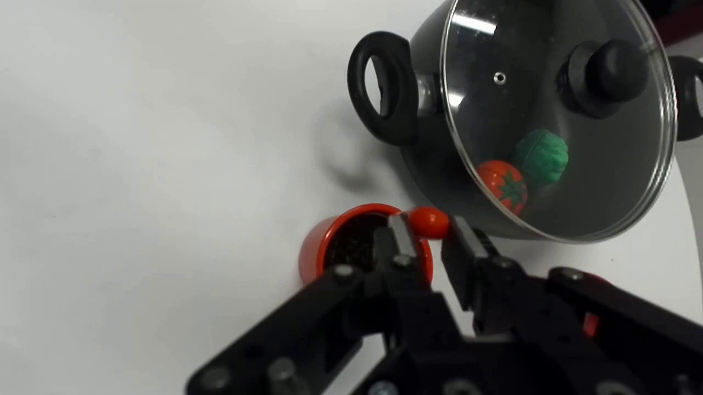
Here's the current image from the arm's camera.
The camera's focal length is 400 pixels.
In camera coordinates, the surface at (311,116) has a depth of 36.9 centimetres.
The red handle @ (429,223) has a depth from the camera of 16.2 centimetres.
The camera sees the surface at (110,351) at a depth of 30.4 centimetres.
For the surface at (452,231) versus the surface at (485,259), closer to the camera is the surface at (485,259).
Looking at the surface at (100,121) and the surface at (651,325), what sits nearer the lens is the surface at (651,325).
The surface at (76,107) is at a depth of 30.7 centimetres.
